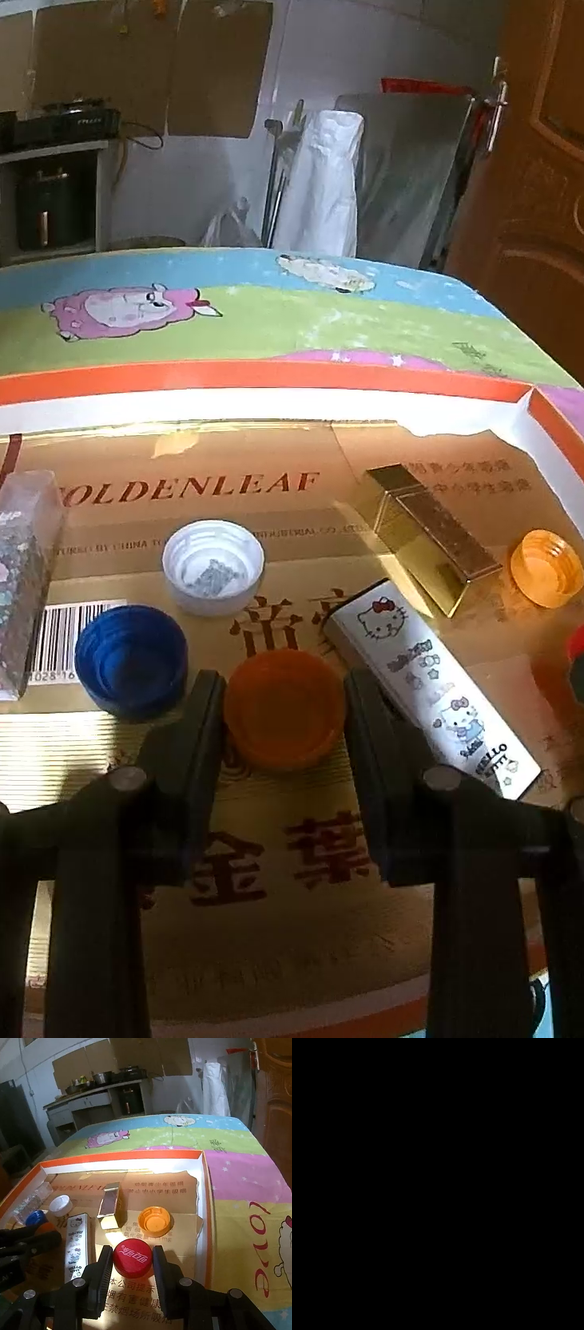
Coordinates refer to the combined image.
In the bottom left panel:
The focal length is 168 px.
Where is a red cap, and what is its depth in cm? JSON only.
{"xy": [133, 1259], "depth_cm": 11.4}
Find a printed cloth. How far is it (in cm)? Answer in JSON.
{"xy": [259, 1195], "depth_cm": 16.9}
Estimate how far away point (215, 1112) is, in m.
1.057
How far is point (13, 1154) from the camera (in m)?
1.219
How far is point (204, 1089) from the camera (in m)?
1.015
